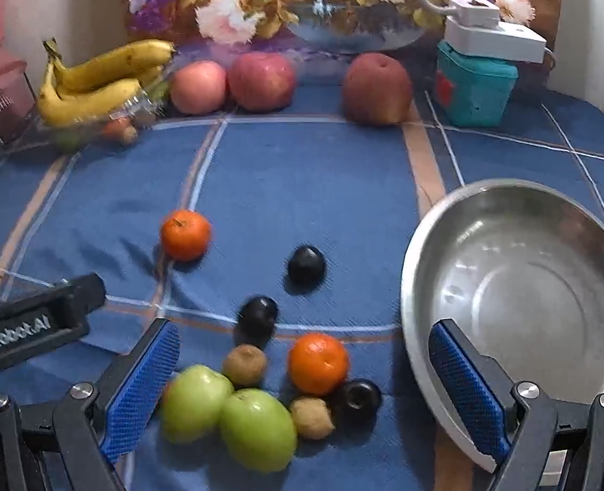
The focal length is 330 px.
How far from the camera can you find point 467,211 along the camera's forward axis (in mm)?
233

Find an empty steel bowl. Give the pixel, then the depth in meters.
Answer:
[528,314], 0.204 meters

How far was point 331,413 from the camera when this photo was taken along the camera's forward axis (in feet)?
0.55

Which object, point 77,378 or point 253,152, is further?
point 253,152

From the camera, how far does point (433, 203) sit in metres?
0.26

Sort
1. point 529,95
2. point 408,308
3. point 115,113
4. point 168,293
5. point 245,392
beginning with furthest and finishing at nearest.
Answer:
1. point 529,95
2. point 115,113
3. point 168,293
4. point 408,308
5. point 245,392

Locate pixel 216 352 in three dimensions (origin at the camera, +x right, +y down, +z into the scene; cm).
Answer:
(-5.7, 7.2, 20.5)

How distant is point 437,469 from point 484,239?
0.18 metres

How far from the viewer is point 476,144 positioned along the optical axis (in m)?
0.31

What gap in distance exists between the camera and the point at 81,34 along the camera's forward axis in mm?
377

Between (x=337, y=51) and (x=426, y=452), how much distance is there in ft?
1.37

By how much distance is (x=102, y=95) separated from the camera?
11.76 inches

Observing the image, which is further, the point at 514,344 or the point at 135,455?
the point at 514,344

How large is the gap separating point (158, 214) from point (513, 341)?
0.31 metres

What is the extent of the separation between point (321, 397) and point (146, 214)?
217 mm

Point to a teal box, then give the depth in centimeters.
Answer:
(475, 90), 28.4 centimeters

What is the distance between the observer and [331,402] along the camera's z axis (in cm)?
17.0

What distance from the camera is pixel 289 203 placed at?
27.2 centimetres

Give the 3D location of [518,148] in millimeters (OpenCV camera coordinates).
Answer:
(251, -110, 306)
